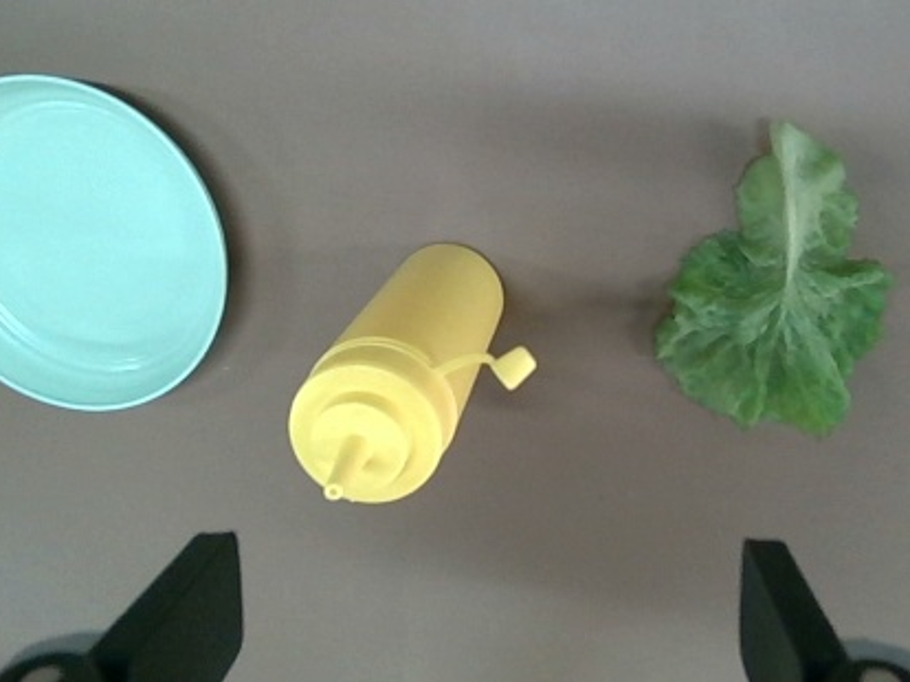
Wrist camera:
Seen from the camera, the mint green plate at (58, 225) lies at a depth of 49.8cm.
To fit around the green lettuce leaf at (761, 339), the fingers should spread 10.9cm.
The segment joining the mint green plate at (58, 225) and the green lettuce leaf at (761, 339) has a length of 41.1cm.
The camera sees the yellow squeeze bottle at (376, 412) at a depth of 31.9cm.
